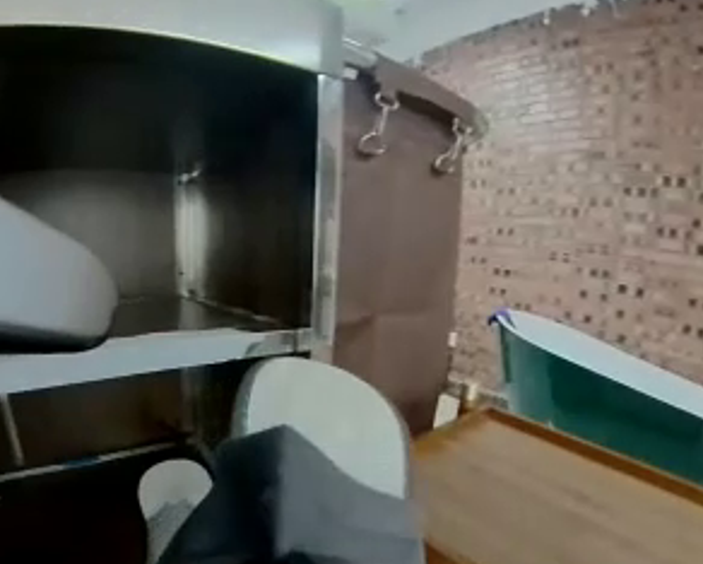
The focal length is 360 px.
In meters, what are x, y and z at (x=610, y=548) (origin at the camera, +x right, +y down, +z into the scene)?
(0.217, 0.192, 0.213)

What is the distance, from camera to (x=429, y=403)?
0.513m

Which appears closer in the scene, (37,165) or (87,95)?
(87,95)

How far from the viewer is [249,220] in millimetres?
441

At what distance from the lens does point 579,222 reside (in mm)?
1855

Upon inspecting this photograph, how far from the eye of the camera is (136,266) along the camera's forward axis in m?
0.586

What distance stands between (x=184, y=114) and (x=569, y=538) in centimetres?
55.5

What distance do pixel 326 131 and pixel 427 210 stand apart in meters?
0.193

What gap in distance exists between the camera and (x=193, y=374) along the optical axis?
0.656 metres

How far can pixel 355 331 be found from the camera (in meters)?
0.426

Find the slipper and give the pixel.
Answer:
(343, 413)

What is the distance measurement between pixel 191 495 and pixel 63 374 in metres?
0.322

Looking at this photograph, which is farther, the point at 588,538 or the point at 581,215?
the point at 581,215

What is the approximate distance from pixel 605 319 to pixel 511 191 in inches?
34.67

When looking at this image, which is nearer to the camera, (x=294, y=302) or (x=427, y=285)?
(x=294, y=302)

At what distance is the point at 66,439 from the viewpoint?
1.606 ft

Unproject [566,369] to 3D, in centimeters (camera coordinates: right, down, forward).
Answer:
(78.4, 28.0, 122.0)

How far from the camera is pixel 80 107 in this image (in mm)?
311
